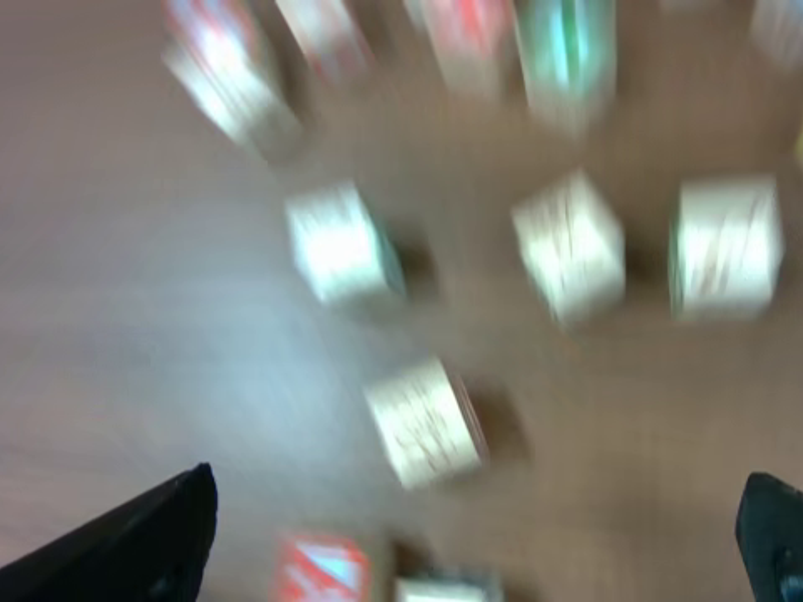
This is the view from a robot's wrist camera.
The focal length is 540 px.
Question: How far should I advance the hand so its fingertips are level with the cube near (725, 256), in centimeters?
Answer: 11.1cm

Question: Could you tell me the side and height adjustment to line the gripper up with the cube near (725, 256), in centimeters?
Answer: 8.8cm right; 0.5cm up

